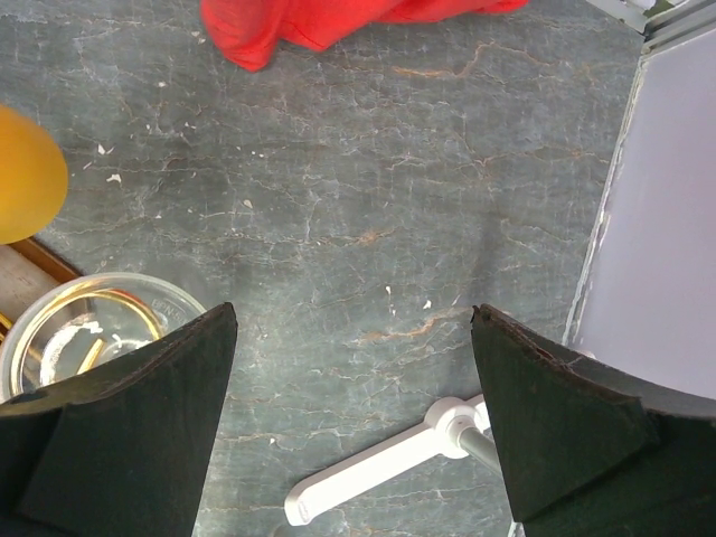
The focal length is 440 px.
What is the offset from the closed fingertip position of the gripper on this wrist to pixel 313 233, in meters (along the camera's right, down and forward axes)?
(-0.040, -0.052, 0.271)

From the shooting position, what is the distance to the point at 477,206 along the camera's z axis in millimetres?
470

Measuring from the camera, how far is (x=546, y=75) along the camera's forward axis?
48.4cm

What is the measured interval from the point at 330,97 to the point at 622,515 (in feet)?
1.334

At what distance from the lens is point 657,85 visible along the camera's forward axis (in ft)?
1.754

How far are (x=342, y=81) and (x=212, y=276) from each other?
22.3 cm

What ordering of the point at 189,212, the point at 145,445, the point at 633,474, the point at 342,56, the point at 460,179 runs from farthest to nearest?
the point at 460,179, the point at 342,56, the point at 189,212, the point at 145,445, the point at 633,474

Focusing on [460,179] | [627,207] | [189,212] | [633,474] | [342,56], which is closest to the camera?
[633,474]

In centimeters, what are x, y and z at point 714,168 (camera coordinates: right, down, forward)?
(37.1, -10.6, 45.0)

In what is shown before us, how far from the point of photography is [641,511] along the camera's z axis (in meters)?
0.067

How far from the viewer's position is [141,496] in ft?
0.278

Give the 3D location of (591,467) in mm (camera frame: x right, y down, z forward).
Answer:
(41, 34, 76)

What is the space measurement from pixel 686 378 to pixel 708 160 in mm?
230

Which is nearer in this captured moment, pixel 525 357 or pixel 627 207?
pixel 525 357

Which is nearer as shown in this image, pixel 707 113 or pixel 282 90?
pixel 282 90

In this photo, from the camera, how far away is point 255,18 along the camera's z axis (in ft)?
1.011

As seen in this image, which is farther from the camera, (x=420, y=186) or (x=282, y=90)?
(x=420, y=186)

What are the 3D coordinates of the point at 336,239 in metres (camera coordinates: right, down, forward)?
(-0.021, -0.029, 0.427)

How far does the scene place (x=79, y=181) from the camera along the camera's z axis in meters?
0.360

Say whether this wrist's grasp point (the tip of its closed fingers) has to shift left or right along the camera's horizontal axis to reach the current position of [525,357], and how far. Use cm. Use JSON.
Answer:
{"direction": "right", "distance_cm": 4.2}

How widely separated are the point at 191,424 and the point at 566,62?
0.547 meters

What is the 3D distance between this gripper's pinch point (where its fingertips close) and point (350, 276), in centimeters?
28.5

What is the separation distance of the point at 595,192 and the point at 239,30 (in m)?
0.426

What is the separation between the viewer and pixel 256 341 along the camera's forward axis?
16.19 inches

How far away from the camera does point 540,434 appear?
96mm

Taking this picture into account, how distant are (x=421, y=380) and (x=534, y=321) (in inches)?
6.00

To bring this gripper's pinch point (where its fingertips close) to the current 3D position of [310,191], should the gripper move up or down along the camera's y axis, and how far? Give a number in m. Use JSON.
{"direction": "up", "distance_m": 0.091}
